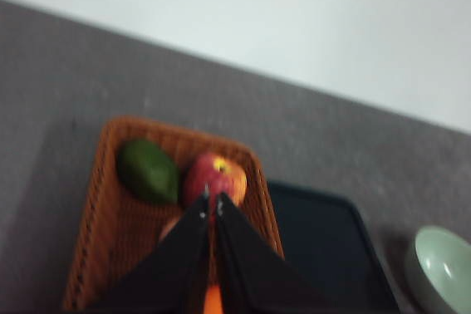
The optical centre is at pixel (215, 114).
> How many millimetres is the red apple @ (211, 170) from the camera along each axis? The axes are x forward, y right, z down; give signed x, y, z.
[405, -5, 61]
